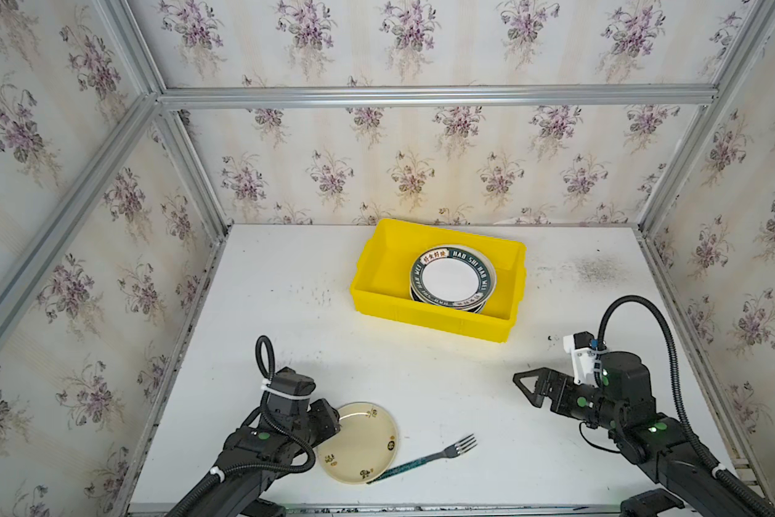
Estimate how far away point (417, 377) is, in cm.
96.0
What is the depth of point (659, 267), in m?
1.221
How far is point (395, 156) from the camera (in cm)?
115.2
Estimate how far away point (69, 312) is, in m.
0.748
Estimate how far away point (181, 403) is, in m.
0.935
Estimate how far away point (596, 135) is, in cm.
110.3
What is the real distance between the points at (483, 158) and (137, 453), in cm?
100.7
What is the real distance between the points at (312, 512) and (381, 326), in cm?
38.7
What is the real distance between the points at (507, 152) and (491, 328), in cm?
46.4
